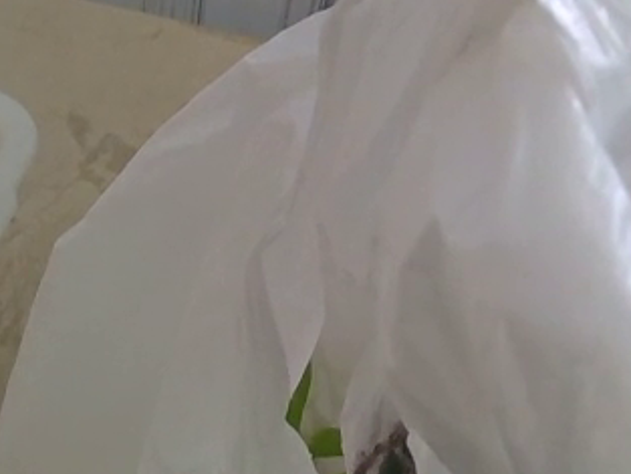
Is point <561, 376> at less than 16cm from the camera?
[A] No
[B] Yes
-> B
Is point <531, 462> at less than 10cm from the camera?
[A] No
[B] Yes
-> B
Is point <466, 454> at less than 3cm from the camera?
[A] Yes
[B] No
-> B
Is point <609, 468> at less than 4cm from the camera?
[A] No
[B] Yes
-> A
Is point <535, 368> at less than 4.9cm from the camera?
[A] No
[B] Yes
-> A
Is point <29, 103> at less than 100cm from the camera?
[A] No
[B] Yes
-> B
